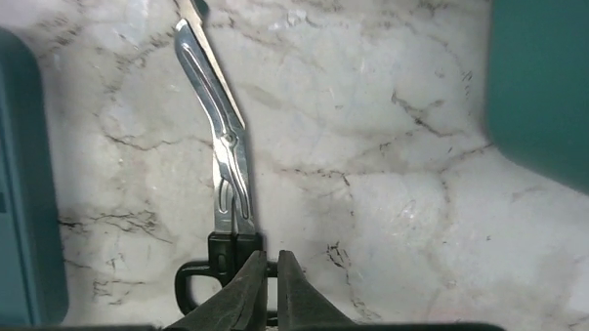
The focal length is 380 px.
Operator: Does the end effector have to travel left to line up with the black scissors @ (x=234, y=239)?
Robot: Yes.
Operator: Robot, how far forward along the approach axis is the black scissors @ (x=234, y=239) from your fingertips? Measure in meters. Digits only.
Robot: 0.023
